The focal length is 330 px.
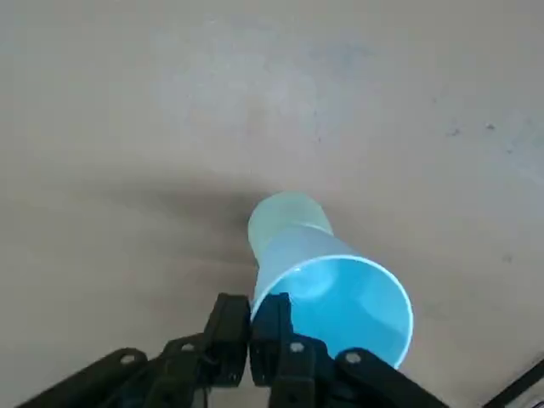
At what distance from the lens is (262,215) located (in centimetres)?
28.9

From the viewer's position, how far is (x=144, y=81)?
271 millimetres

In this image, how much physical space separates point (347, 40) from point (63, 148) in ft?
0.844

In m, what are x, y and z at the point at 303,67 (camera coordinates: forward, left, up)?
(0.278, -0.024, 0.119)

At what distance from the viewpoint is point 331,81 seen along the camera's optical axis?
0.927 ft

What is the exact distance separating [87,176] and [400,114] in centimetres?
28.0

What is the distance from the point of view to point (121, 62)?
266mm

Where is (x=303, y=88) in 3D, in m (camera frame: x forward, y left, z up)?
(0.282, -0.024, 0.102)

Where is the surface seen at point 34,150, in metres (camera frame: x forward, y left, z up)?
(0.275, 0.203, 0.048)

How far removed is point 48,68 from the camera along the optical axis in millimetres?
263

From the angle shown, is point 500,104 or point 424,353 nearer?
point 500,104

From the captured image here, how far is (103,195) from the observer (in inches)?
11.28

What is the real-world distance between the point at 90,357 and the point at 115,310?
0.056 meters

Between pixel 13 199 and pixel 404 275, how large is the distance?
0.365 metres

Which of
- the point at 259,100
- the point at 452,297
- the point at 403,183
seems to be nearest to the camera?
the point at 259,100

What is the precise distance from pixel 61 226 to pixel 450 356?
16.05 inches

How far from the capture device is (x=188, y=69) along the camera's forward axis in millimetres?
272

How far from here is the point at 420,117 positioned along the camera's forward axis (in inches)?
11.61

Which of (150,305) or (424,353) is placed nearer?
(150,305)

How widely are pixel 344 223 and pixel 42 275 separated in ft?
0.922

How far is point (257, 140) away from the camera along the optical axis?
0.944 feet

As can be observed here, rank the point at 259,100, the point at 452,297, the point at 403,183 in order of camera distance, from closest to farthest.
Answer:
the point at 259,100 < the point at 403,183 < the point at 452,297

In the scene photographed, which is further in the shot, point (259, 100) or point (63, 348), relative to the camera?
point (63, 348)
